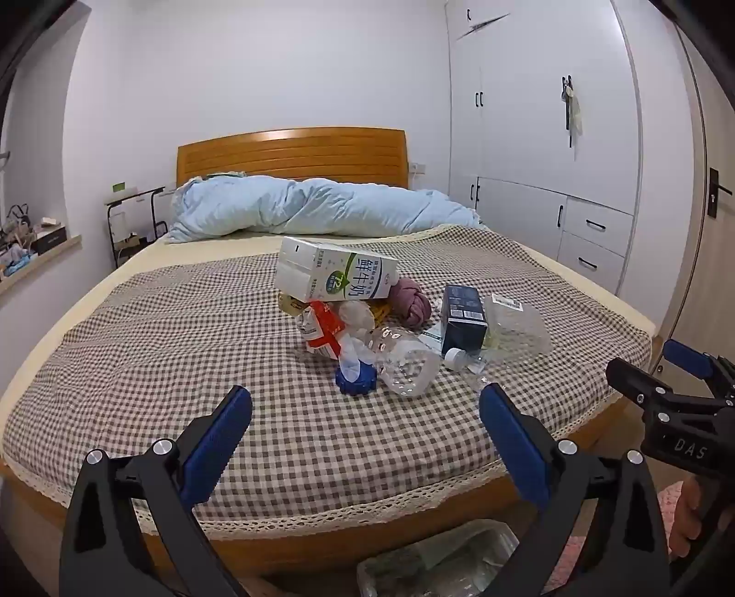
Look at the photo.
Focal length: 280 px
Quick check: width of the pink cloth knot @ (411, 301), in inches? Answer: about 3.5 inches
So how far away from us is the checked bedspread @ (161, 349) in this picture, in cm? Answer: about 41.4 centimeters
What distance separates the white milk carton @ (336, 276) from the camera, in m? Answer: about 0.377 meters
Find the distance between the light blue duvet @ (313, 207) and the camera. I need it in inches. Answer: about 40.4 inches
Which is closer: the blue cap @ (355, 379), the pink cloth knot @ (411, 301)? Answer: the blue cap
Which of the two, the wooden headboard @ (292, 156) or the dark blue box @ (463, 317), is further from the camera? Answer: the wooden headboard
